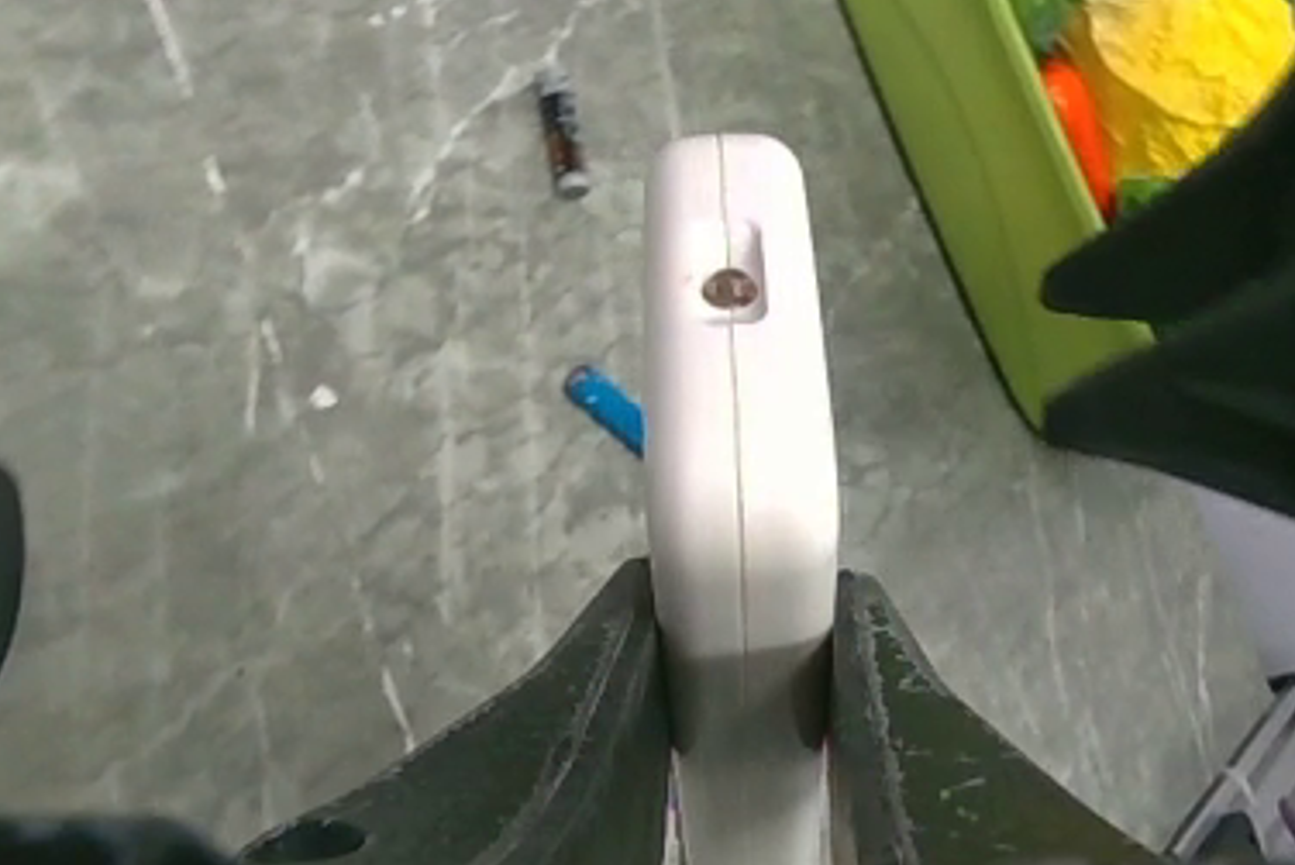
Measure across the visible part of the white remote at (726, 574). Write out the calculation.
Real span ≈ 1.5 cm
Endpoints: (657, 578), (836, 570)
Span in the image = sqrt((836 - 657)^2 + (578 - 570)^2) = 179 px
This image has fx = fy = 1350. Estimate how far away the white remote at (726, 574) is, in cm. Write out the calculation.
Distance = focal length * real span / span in the image = 1350 * 1.5 / 179 = 11.3 cm
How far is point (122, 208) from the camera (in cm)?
28.8
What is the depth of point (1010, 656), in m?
0.55
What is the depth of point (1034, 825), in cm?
7.9
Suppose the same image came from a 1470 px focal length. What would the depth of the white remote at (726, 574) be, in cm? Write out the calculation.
Distance = focal length * real span / span in the image = 1470 * 1.5 / 179 = 12.3 cm
